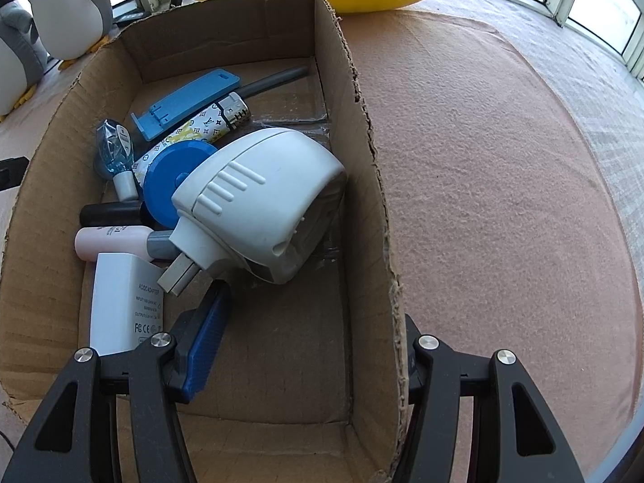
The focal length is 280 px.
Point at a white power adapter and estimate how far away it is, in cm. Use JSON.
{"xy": [256, 206], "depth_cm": 8.6}
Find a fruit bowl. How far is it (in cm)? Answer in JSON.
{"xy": [346, 0], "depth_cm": 19.1}
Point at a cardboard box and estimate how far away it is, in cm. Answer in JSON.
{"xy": [301, 401], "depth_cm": 10.4}
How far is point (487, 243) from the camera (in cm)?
12.9
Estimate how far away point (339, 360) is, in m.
0.110
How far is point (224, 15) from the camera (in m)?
0.162
